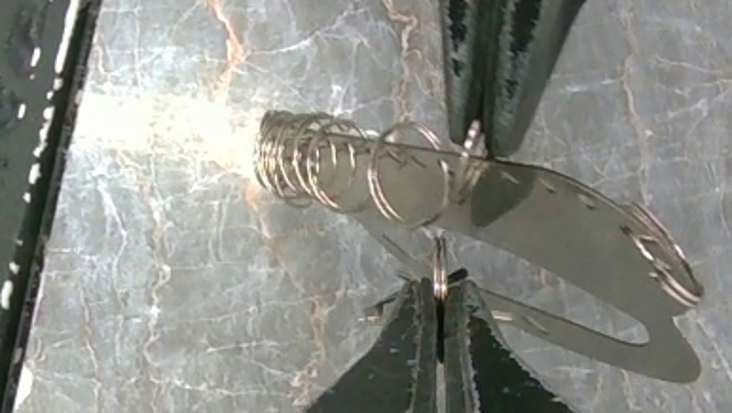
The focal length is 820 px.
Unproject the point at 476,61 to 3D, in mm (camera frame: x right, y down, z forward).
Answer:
(18, -23, 128)

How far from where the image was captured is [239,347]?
285 mm

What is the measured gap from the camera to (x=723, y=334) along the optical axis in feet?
0.992

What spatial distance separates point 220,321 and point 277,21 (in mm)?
111

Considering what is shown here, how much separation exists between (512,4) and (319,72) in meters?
0.196

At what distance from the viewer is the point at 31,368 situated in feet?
0.910

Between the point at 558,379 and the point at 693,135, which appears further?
the point at 693,135

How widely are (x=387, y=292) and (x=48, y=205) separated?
0.119 m

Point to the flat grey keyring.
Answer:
(562, 237)

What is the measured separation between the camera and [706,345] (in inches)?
11.85

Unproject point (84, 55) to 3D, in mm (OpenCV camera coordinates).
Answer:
(-98, -53, 299)

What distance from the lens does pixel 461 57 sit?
12.8 centimetres

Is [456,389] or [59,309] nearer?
[456,389]

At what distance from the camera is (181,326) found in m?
0.284

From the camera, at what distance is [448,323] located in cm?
12.0

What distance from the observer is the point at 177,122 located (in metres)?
0.298

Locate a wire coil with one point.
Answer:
[336,163]

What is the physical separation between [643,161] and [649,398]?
0.298ft

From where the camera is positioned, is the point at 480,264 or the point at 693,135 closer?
the point at 480,264
